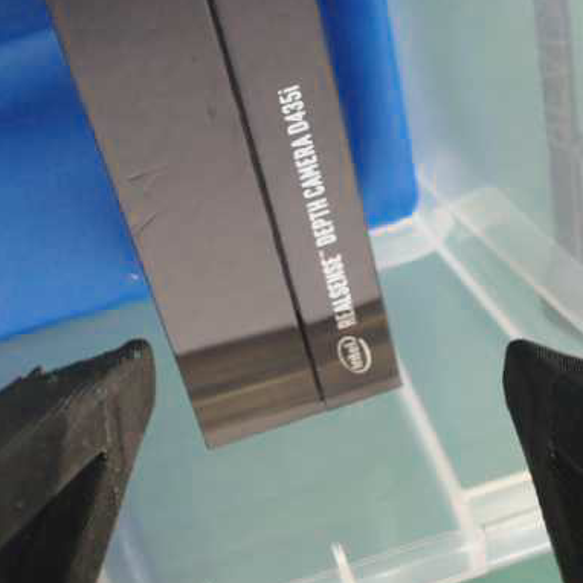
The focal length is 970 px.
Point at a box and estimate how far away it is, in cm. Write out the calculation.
Location: (249, 182)
Endpoints: (121, 209), (347, 135)
Size in pixels = √((347 - 121)² + (209 - 135)²) = 238 px
Physical size ≈ 5.2 cm
Distance from the camera = focal length × physical size / size in pixels = 970 × 5.2 / 238 = 21.2 cm
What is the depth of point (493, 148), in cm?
26.9
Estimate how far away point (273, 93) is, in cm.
20.5
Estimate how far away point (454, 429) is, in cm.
24.8
